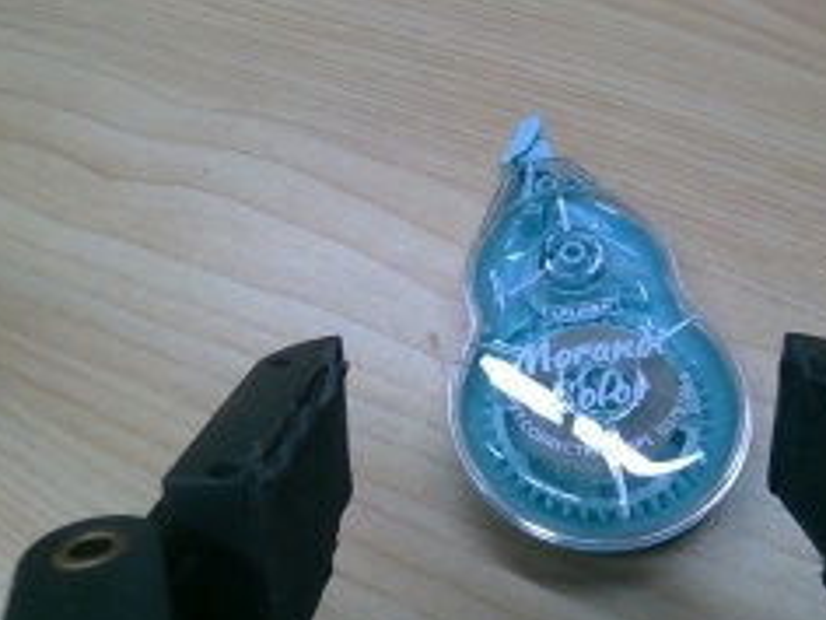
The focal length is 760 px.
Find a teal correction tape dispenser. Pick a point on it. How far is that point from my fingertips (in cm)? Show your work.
Where the fingertips would meet: pixel (556, 376), depth ≈ 11.2 cm
Teal correction tape dispenser: pixel (596, 390), depth ≈ 12.9 cm
Forward = object depth - fingertip depth = 12.9 - 11.2 = 1.7 cm
Right of the fingertips ≈ 0.8 cm
Down from the fingertips ≈ 0.3 cm
Total distance = √(forward² + right² + down²) = √(1.7² + 0.8² + 0.3²) = 1.9 cm
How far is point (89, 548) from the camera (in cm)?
6.5
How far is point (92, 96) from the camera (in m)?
0.199
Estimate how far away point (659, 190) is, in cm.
17.2
